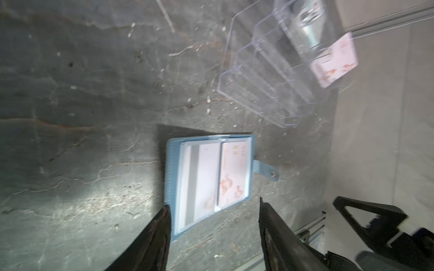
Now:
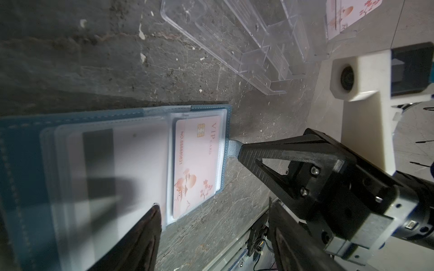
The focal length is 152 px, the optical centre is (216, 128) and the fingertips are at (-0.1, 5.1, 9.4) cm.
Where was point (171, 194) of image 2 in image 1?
[218, 189]
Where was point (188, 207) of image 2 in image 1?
[226, 203]
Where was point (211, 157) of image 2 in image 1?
[241, 170]
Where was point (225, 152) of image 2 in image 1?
[251, 167]
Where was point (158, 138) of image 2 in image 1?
[214, 152]
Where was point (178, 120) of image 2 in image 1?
[223, 143]
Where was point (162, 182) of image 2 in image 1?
[214, 179]
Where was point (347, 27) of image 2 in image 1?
[336, 79]
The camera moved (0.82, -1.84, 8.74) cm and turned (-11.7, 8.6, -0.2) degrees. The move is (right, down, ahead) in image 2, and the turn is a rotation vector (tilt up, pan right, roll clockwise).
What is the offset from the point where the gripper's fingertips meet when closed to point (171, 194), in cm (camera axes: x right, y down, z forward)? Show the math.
In image 1: (218, 189)
Lens distortion: small
Without the rotation = (218, 189) rotated by (11.7, -8.6, 0.2) degrees = (195, 156)
Parallax in y = 156 - 194 = -38 px
Pixels from centre = 156 - 128 = 28 px
Depth = (focal length · move down - pixels from centre · move ahead) / parallax = (152 · (-1.84) - 28 · 8.74) / (-38) = (-279.68 - 244.72) / (-38) = -524.4 / (-38) = 13.8 cm
Right of the camera ≈ -4.1 cm
Down from the camera ≈ 5.6 cm
From the fingertips = (right, down, depth) - fingertips = (-4.1, 5.6, 13.8) - (-0.1, 5.1, 9.4) = (-4.0, 0.5, 4.4) cm
Between the fingers? no
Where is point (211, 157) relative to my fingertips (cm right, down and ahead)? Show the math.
In image 1: (241, 170)
Lens distortion: small, but non-square pixels can throw off triangulation
Estimated depth ≈ 16.0 cm
Right of the camera ≈ -0.6 cm
Down from the camera ≈ 2.8 cm
From the fingertips = (right, down, depth) - fingertips = (-0.6, 2.8, 16.0) - (-0.1, 5.1, 9.4) = (-0.5, -2.3, 6.6) cm
Between the fingers? no
